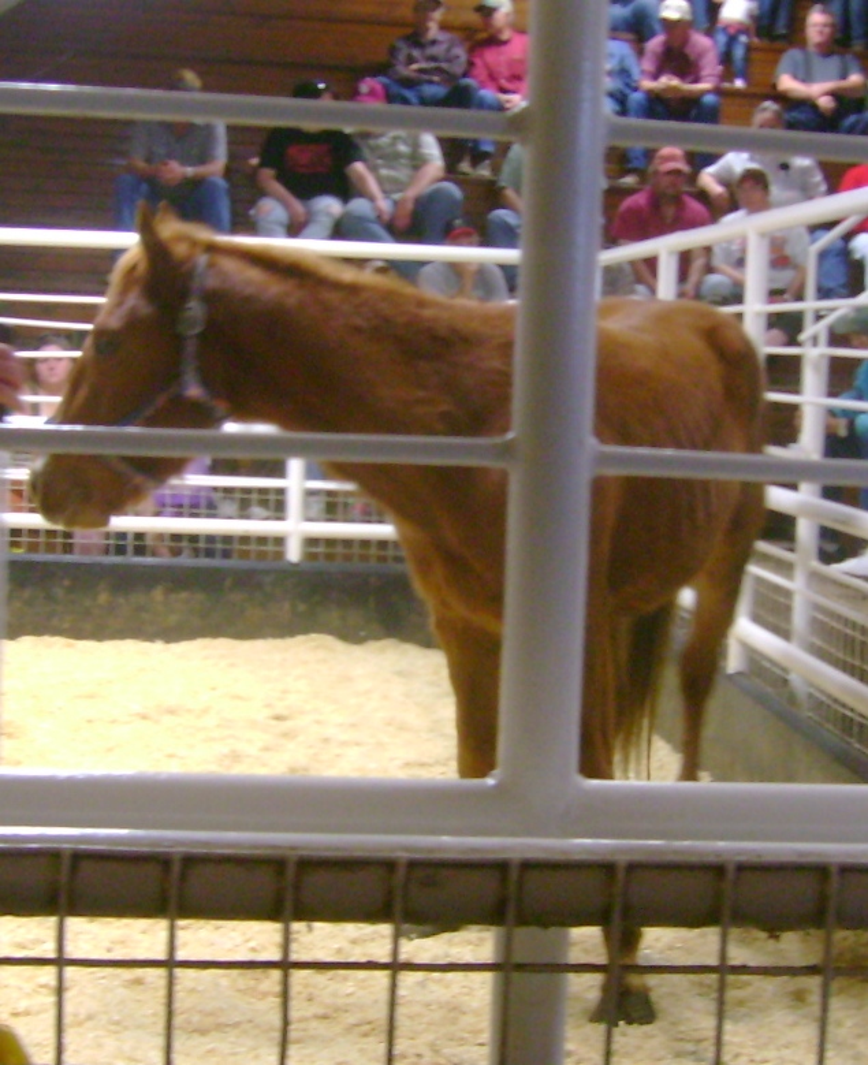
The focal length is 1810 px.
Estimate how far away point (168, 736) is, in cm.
510.5
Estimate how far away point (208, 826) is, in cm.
230.4
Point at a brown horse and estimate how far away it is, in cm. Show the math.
Location: (443, 518)
Edges: (110, 294), (733, 600)
Apparent span = sqrt((733 - 110)**2 + (600 - 294)**2) = 694 px
Real span ~ 145.0 cm
Depth = focal length * real span / apparent span = 1810 * 145.0 / 694 = 378.2 cm
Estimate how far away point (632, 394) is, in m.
3.942
